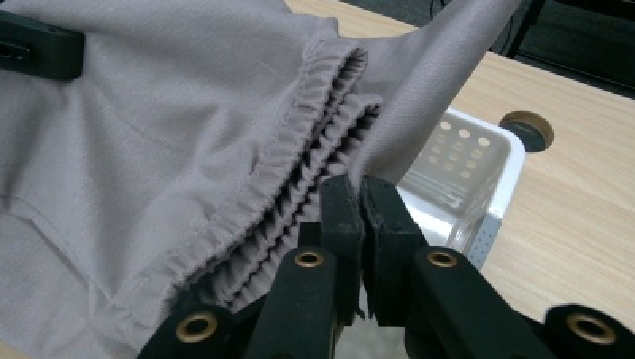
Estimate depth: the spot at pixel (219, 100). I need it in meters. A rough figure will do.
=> 0.18
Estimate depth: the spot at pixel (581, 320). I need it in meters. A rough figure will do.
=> 0.06
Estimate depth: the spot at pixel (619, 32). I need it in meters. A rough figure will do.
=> 1.18
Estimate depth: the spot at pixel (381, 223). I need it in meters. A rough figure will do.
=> 0.08
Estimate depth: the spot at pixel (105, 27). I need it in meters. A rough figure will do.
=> 0.16
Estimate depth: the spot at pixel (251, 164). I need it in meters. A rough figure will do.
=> 0.17
